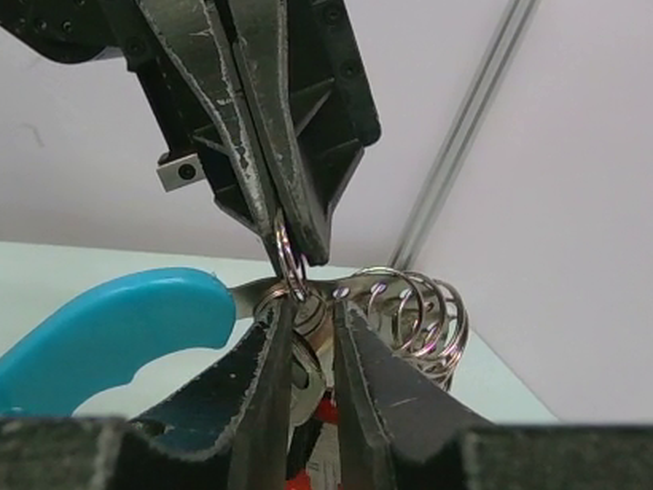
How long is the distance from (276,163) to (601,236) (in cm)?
74.3

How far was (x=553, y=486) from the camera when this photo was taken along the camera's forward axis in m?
0.033

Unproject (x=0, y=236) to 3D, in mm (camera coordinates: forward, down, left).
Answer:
(766, -11, 406)

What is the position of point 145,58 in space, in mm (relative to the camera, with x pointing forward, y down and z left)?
(201, -61, 59)

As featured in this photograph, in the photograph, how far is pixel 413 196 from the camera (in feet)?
3.441

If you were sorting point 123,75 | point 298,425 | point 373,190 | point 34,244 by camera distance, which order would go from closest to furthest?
1. point 298,425
2. point 123,75
3. point 34,244
4. point 373,190

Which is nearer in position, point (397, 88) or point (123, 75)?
point (123, 75)

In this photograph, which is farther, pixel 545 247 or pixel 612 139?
pixel 545 247

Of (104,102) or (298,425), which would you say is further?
(104,102)

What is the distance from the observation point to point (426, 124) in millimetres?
981

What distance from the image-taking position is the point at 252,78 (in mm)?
154

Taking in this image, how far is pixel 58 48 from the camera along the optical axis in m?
0.285

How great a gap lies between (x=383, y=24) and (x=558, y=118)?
0.902 feet

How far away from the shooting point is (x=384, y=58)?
2.902 ft

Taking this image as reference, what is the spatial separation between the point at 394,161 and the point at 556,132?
9.74 inches

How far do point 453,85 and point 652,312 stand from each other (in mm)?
443

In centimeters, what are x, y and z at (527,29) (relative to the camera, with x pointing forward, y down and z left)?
(92.1, -31.9, -29.8)

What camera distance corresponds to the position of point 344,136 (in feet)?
0.662

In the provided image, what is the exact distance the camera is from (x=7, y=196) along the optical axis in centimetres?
74.5

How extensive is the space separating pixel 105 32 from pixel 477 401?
65.9 cm

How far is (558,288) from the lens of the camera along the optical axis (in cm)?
84.3

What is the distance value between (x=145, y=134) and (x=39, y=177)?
0.455 ft

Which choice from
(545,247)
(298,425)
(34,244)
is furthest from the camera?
(545,247)
